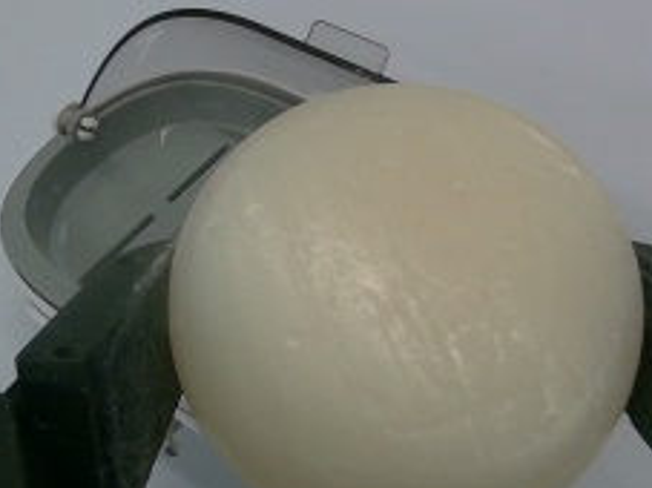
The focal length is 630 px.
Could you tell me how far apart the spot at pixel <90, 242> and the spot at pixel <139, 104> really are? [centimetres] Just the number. 4.2
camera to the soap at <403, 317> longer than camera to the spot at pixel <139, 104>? nope
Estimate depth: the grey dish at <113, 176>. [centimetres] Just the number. 17.1
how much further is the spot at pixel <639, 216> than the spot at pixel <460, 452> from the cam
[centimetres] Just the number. 11.5
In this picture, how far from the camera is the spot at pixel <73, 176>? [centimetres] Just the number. 16.7
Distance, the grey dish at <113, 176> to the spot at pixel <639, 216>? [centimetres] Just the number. 15.2
